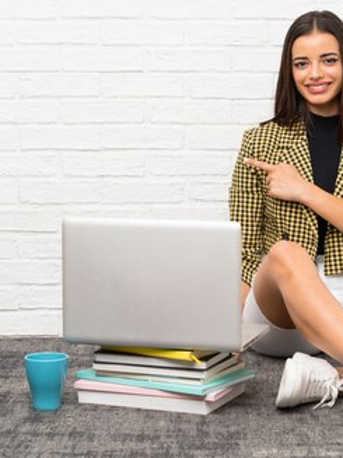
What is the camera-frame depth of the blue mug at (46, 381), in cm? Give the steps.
Opposite edges: (46, 351), (46, 411)
Physical size across the view ≈ 13.5 cm
Size in pixels = 411 - 351 = 60 px
Focal length ≈ 1060 px
Depth = focal length * physical size / size in pixels = 1060 * 13.5 / 60 = 238.5 cm
